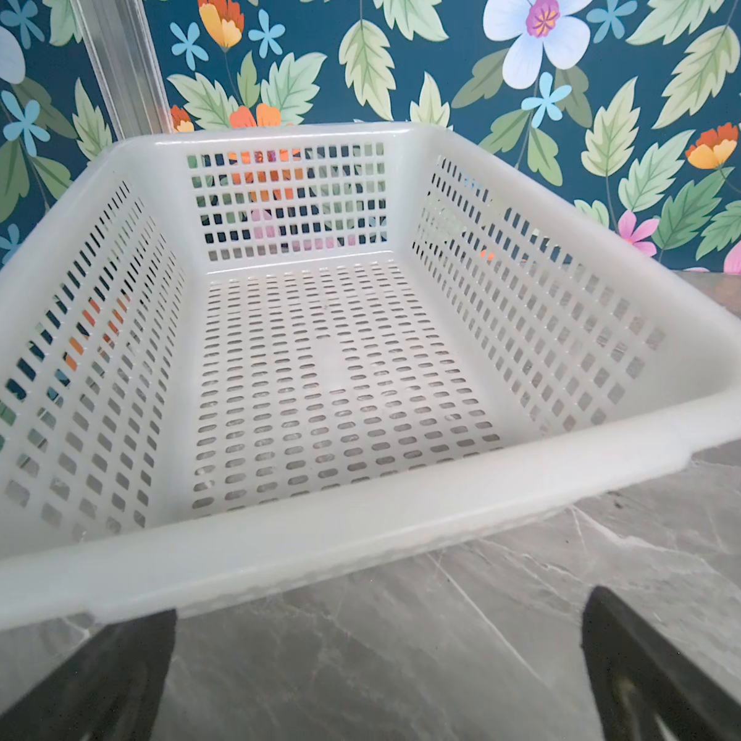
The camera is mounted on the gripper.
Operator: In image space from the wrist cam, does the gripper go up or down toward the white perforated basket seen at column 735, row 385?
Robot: Up.
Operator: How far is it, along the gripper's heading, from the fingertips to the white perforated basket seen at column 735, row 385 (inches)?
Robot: 1.9 inches.
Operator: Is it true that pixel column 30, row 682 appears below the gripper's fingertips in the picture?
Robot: Yes.
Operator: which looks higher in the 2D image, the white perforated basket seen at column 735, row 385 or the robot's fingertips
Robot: The white perforated basket seen at column 735, row 385.
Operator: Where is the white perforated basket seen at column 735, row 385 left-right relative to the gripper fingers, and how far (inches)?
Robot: Right: 4.3 inches.
